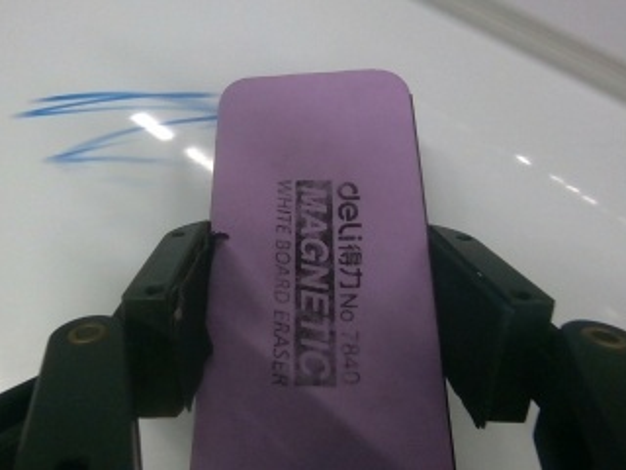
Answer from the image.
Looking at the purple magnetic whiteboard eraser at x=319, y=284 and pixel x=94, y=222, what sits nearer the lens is the purple magnetic whiteboard eraser at x=319, y=284.
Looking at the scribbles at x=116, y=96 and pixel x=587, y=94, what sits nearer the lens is the scribbles at x=116, y=96.
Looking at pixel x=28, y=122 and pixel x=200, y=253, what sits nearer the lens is pixel x=200, y=253.
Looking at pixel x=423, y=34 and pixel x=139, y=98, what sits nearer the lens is pixel x=139, y=98.
